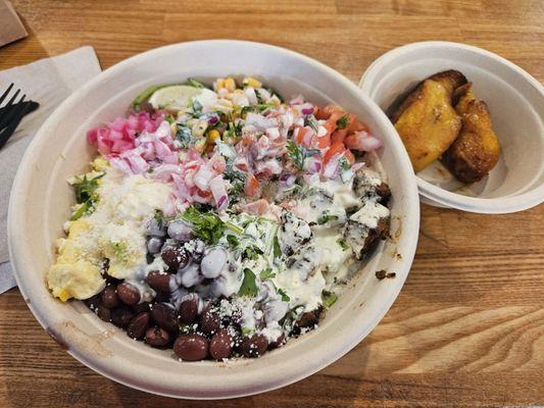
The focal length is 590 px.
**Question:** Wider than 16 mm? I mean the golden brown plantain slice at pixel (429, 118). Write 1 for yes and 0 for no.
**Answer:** 1

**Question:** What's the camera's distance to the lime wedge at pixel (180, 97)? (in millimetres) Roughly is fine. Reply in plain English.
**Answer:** Looking through the camera, the lime wedge at pixel (180, 97) is about 335 mm away.

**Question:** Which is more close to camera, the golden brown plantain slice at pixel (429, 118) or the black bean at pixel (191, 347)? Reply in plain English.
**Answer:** Checking the golden brown plantain slice at pixel (429, 118) against the black bean at pixel (191, 347), the one with less depth is the black bean.

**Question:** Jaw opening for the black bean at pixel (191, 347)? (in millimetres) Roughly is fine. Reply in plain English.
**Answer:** The physical width of the black bean at pixel (191, 347) comes out to 11 mm.

